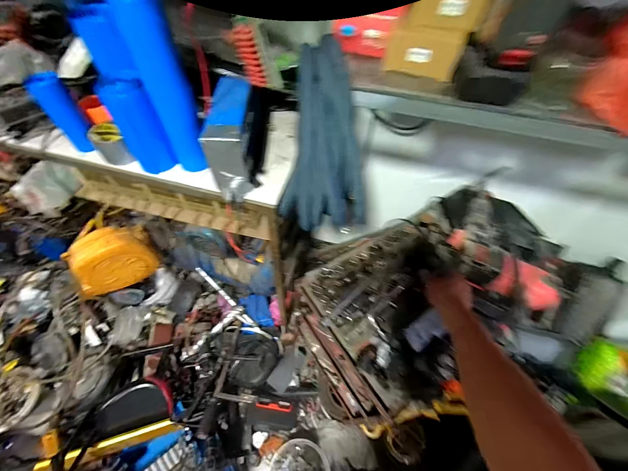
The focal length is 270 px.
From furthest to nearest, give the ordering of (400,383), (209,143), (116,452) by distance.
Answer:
(116,452), (400,383), (209,143)

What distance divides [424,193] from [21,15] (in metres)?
1.324

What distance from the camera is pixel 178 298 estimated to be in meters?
1.246

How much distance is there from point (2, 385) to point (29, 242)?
0.552 meters

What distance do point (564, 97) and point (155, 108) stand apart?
2.332 ft

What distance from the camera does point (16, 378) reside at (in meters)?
1.064

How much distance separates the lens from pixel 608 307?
953 millimetres

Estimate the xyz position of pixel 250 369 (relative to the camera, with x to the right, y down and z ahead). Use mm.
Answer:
(-248, 524, 1065)

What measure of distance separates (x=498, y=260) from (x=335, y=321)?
43.9 cm

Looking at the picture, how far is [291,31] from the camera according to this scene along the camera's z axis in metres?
0.742

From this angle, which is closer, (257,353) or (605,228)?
(257,353)

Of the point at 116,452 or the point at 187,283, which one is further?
the point at 187,283

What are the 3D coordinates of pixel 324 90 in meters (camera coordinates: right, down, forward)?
(0.016, -0.237, 0.446)

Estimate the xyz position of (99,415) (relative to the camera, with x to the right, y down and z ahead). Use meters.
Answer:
(-0.660, 0.554, 0.838)

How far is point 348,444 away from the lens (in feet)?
3.159

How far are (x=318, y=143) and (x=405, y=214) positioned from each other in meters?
0.775

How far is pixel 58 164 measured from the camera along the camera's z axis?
2.274ft

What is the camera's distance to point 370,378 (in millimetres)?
630

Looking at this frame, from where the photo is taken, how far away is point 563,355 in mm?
1043

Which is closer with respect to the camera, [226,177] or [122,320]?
[226,177]

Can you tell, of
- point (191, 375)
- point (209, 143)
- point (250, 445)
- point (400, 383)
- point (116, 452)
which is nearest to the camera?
point (209, 143)

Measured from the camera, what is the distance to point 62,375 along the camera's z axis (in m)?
1.134

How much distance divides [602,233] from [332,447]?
148.3 cm
